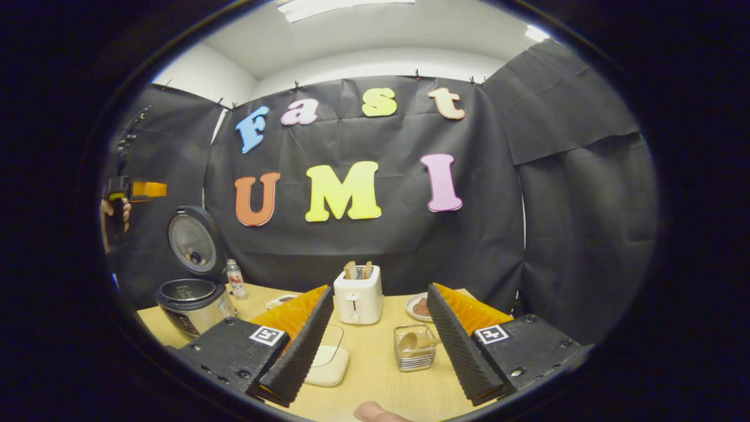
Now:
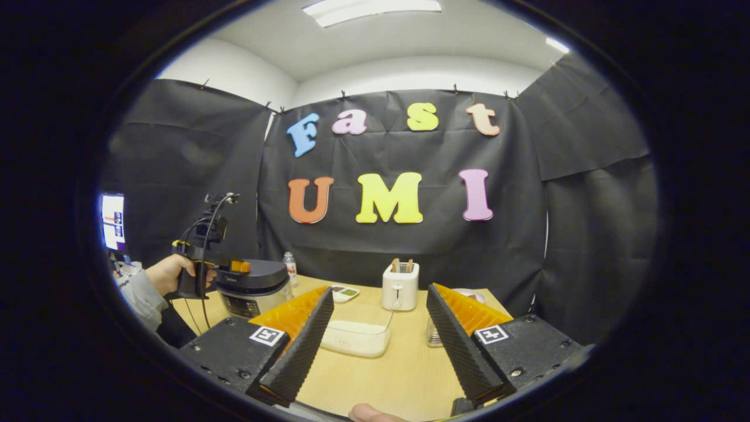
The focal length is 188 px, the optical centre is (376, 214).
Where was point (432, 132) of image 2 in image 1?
[390, 117]
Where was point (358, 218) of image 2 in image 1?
[308, 216]
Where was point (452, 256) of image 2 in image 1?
[419, 254]
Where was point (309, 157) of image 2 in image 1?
[256, 153]
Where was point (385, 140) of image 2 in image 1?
[337, 129]
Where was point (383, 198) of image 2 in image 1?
[335, 192]
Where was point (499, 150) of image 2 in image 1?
[465, 134]
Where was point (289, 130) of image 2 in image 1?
[238, 125]
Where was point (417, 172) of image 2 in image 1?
[373, 161]
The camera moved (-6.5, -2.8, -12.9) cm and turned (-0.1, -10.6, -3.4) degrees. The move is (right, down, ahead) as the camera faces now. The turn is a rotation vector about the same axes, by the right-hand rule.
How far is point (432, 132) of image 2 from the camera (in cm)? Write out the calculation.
Match in image 1: (390, 117)
Lens distortion: too large to triangulate
Depth by eye ≈ 98.7 cm
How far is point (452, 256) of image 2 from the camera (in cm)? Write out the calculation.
Match in image 1: (419, 254)
Lens distortion: too large to triangulate
Depth by eye ≈ 89.5 cm
